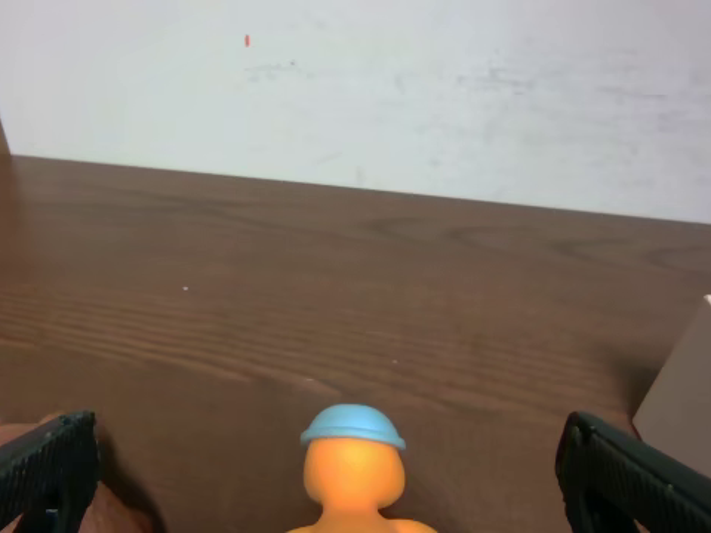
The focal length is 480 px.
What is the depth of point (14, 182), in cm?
58.8
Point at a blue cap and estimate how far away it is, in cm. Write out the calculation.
Position in the image: (353, 421)
Opposite edges: (311, 422), (395, 428)
Size in the image = sqrt((395 - 311)**2 + (428 - 422)**2) = 84 px
Actual size ~ 4.3 cm
Depth = focal length * actual size / size in the image = 480 * 4.3 / 84 = 24.6 cm
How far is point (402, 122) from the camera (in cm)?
55.2
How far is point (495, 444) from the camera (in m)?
0.29
